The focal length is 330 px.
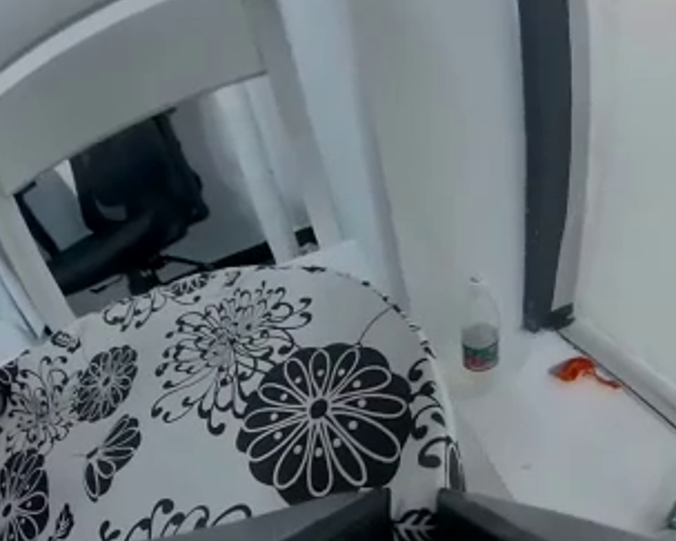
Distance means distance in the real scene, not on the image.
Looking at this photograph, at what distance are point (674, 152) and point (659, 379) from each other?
386mm

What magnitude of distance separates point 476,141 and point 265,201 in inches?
33.93

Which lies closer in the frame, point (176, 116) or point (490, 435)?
point (490, 435)

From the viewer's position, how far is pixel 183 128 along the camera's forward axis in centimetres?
133.0

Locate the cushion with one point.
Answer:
[221, 399]

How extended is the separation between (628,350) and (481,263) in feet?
1.09

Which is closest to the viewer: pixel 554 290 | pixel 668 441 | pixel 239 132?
pixel 668 441

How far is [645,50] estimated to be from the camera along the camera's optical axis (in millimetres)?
286

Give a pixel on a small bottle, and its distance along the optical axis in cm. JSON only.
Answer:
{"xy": [479, 332], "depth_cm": 50.0}

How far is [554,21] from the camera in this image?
382 mm

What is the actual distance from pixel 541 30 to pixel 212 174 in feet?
4.25

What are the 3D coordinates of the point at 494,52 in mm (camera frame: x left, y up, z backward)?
(-207, 324, -416)

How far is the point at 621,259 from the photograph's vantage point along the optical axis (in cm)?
43.3

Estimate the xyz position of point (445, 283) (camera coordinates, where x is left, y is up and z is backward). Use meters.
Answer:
(-0.183, -0.021, -0.555)

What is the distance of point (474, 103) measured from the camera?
44.5 cm

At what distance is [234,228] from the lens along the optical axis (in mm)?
1502

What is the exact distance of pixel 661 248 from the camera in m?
0.35

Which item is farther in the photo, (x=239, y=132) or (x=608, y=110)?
(x=239, y=132)

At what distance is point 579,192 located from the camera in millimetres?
484
